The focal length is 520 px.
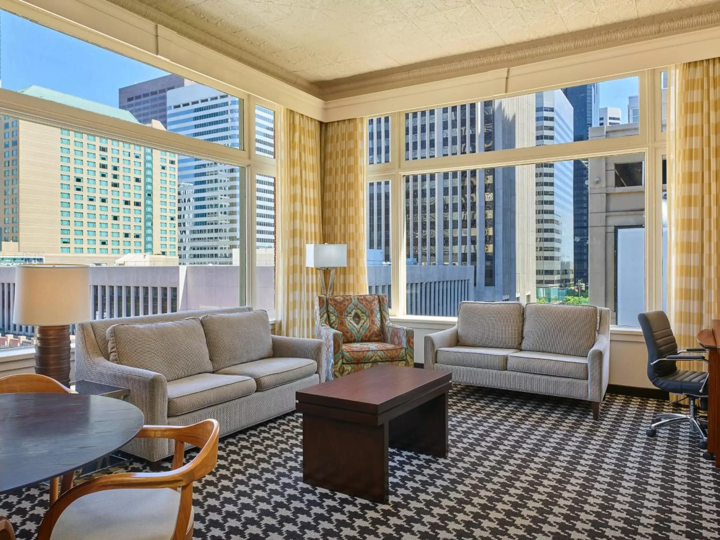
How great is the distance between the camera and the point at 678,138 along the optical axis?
4658 mm

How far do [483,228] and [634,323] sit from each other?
186 cm

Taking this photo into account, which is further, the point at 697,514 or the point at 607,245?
the point at 607,245

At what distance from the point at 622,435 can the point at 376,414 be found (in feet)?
7.07

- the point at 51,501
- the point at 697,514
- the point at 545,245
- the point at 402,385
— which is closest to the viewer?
the point at 51,501

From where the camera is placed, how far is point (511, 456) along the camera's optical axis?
3.44 metres

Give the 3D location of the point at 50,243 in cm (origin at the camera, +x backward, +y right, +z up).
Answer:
(-395, -235, 20)

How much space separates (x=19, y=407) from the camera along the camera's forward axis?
6.40 feet

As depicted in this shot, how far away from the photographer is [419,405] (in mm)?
3332

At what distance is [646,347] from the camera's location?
16.0 ft

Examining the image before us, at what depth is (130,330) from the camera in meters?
3.66

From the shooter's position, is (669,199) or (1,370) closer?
(1,370)

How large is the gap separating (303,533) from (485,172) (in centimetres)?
460

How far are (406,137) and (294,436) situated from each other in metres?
3.97

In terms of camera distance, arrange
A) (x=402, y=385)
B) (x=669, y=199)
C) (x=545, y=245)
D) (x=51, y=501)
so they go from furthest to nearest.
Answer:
(x=545, y=245) > (x=669, y=199) > (x=402, y=385) > (x=51, y=501)

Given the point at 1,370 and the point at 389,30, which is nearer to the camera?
the point at 1,370

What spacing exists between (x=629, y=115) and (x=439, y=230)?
7.60 ft

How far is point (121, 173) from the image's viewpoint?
4.42 meters

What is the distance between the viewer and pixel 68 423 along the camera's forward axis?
1.76 meters

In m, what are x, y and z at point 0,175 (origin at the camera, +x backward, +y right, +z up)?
(-3.64, -2.52, 0.66)

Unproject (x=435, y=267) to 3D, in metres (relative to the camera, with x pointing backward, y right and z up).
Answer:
(-6.31, 0.92, 0.03)

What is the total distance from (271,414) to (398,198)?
331 centimetres

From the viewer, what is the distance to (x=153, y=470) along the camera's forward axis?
3.19 m
